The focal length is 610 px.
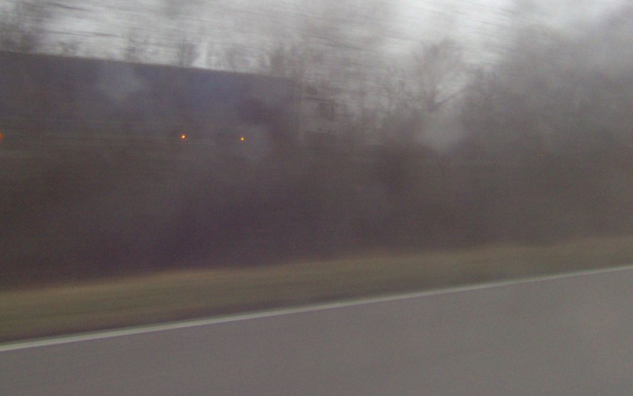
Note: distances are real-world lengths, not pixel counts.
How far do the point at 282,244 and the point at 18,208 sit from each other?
4536mm

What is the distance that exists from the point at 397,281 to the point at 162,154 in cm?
469

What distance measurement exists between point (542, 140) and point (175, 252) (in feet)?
33.6

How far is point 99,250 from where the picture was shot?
30.3 feet

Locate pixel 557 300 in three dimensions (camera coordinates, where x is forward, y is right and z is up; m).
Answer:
(6.99, 2.58, -1.06)

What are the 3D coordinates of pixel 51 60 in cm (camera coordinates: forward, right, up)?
(934, -425, 211)

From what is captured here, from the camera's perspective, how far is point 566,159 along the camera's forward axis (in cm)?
1658

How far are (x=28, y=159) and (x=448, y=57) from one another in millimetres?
9259

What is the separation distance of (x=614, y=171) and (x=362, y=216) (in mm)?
9240

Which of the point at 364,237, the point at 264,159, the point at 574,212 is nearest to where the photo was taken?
the point at 264,159

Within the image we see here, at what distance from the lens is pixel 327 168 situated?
462 inches

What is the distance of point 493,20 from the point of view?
1694 centimetres

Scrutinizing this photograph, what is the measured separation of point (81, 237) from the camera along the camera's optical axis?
895cm

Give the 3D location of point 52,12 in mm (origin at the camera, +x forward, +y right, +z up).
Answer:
(10518, -4794, 3240)

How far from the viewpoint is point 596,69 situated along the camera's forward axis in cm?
1817

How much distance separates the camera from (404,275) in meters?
7.94

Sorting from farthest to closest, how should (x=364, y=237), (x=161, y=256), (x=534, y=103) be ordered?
(x=534, y=103) > (x=364, y=237) > (x=161, y=256)

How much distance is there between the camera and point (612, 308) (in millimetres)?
6729

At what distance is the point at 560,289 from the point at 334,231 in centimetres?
497

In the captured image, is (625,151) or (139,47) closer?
(139,47)

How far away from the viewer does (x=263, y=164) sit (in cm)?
1082

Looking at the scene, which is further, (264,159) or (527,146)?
(527,146)
